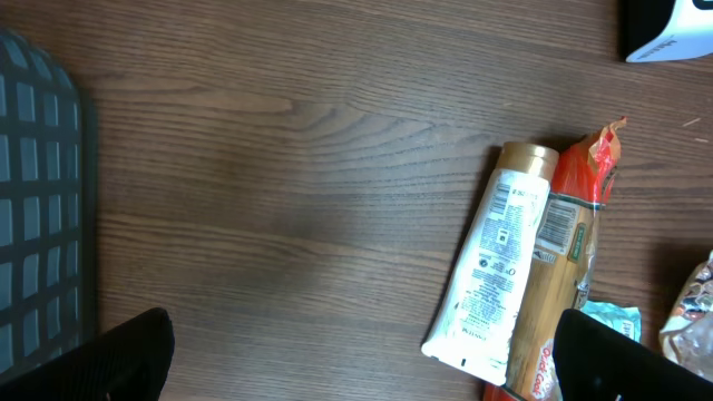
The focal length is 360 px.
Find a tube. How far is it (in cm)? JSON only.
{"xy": [466, 343], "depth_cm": 32.9}
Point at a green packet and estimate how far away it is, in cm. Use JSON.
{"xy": [619, 318], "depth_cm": 35.6}
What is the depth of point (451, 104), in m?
0.338
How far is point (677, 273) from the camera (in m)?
0.370
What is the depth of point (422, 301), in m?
0.349
